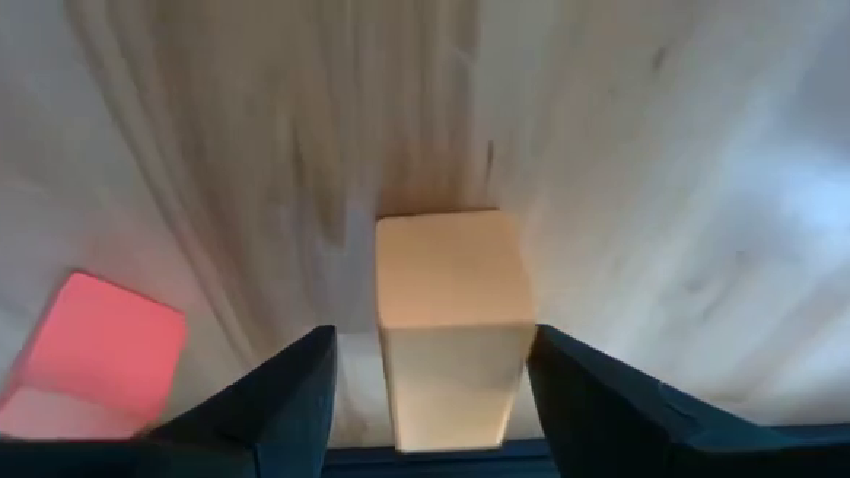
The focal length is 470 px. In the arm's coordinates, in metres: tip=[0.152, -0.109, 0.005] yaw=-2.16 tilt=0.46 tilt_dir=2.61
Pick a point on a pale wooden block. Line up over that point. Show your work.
Pale wooden block: pixel (449, 343)
Spot straight below the gripper: (438, 344)
Offset right in the picture ≈ -0.001 m
Offset up in the picture ≈ 0.017 m
Picture right, in the arm's axes = (cos(yaw), sin(yaw)) = (cos(-2.16), sin(-2.16)) = (-0.556, -0.831)
Picture up, in the arm's axes = (-sin(yaw), cos(yaw)) = (0.831, -0.556)
Move = offset right · picture right + offset up · picture up = -0.001 · (-0.556, -0.831) + 0.017 · (0.831, -0.556) = (0.015, -0.009) m
Target = tip + move = (0.152, -0.109) + (0.015, -0.009) = (0.167, -0.118) m
Distance to move = √(0.015² + (-0.009)²) = 0.017 m
Lined up already (within 0.02 m)? 0.017 < 0.02, so yes
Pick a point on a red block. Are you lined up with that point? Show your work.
Red block: pixel (89, 357)
Spot straight below the gripper: (438, 344)
Offset right in the picture ≈ -0.078 m
Offset up in the picture ≈ 0.002 m
Picture right, in the arm's axes = (cos(yaw), sin(yaw)) = (cos(-2.16), sin(-2.16)) = (-0.556, -0.831)
Picture up, in the arm's axes = (-sin(yaw), cos(yaw)) = (0.831, -0.556)
Move = offset right · picture right + offset up · picture up = -0.078 · (-0.556, -0.831) + 0.002 · (0.831, -0.556) = (0.045, 0.064) m
Target = tip + move = (0.152, -0.109) + (0.045, 0.064) = (0.197, -0.045) m
Distance to move = √(0.045² + 0.064²) = 0.078 m
Lined up (within 0.02 m)? 0.078 ≥ 0.02, so no
